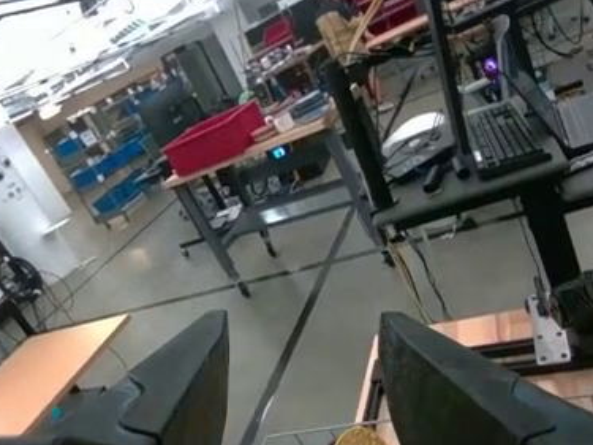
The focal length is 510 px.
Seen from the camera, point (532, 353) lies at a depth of 89 cm.
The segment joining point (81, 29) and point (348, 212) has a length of 332 cm.
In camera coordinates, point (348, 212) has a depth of 407 cm.
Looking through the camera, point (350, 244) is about 358 cm away.
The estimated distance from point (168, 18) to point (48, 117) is 166 cm.
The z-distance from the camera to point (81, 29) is 505 cm.
